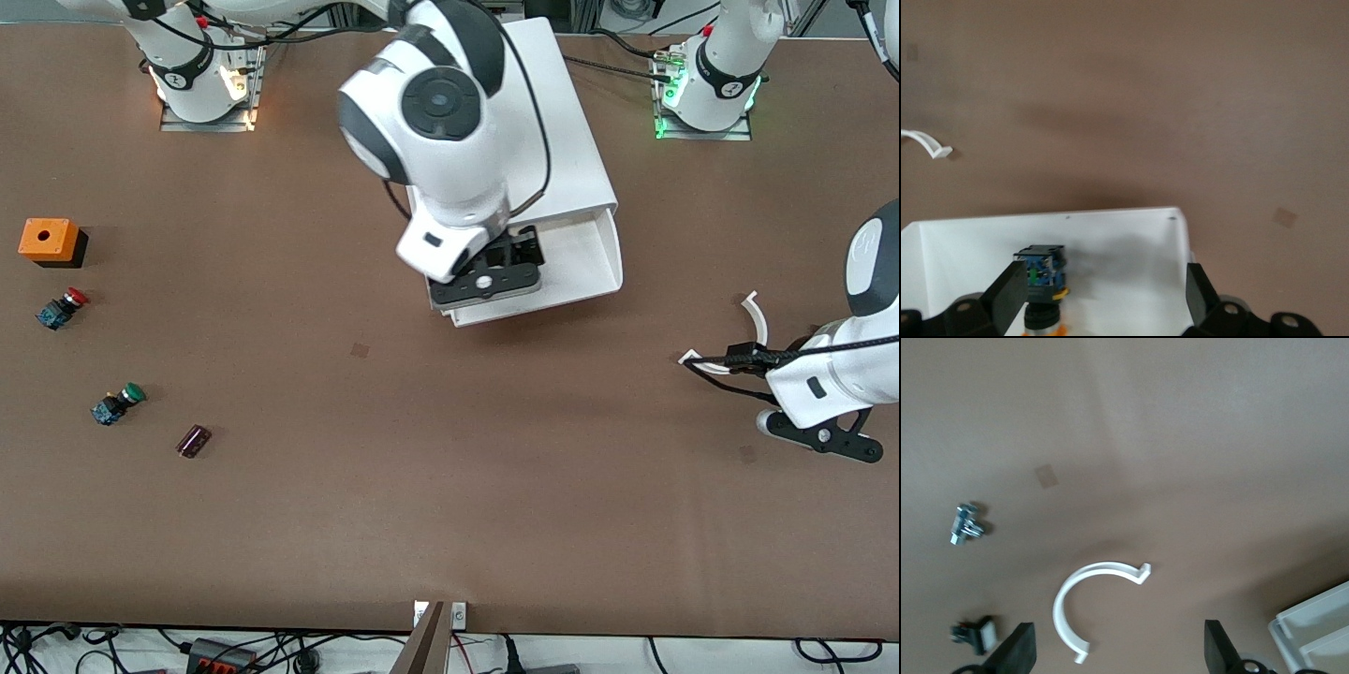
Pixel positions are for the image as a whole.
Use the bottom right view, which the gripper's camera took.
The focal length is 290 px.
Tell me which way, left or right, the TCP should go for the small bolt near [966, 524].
Left.
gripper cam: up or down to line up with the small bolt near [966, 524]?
Up.
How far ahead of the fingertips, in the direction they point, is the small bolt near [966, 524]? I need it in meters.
Roughly 0.227 m.
